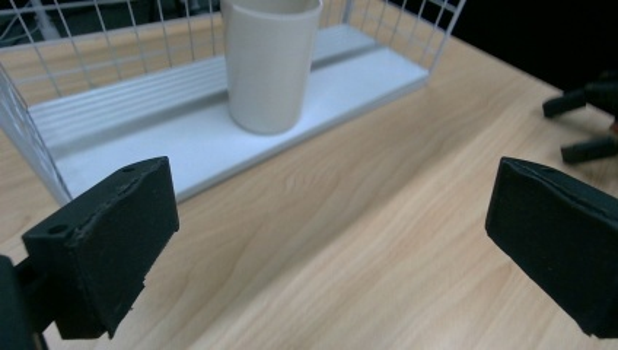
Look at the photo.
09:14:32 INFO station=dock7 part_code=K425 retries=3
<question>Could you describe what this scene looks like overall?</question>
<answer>A plain off-white cup stands on the flat white base of a wire rack, which sits on a light wood-grain surface. Two black gripper fingers reach in from the left and right edges. Some dark objects are partly visible at the far right, and the background there is dark.</answer>
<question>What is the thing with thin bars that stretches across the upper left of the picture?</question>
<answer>A white wire rack</answer>
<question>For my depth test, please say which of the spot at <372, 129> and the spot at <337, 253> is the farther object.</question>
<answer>The spot at <372, 129>.</answer>
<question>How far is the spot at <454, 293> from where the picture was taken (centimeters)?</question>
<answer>It's 21.9 centimetres away.</answer>
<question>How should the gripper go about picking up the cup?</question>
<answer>Close the fingers gently around its sides and lift it straight up, keeping clear of the wires around it.</answer>
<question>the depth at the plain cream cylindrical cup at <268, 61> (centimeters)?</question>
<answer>Around 22.0 centimetres.</answer>
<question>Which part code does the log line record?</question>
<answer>K425</answer>
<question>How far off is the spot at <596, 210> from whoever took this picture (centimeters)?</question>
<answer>Close to 5.9 centimetres.</answer>
